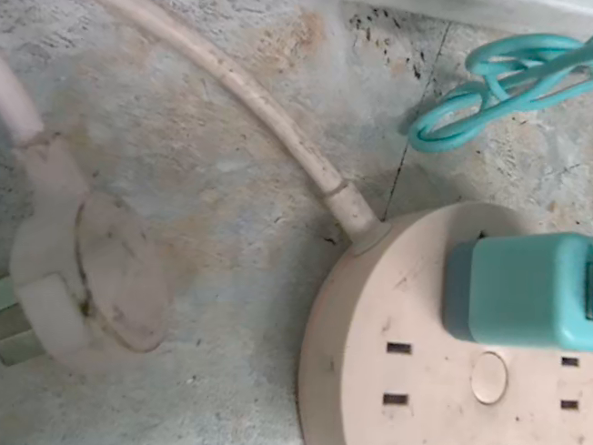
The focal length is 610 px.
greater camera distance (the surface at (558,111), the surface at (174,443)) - The surface at (558,111).
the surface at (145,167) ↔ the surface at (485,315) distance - 9.9 cm.
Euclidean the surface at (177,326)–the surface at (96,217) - 4.4 cm.
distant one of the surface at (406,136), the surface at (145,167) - The surface at (406,136).
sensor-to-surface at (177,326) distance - 17.6 cm.
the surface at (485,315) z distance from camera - 15.6 cm.
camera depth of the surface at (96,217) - 14.4 cm.
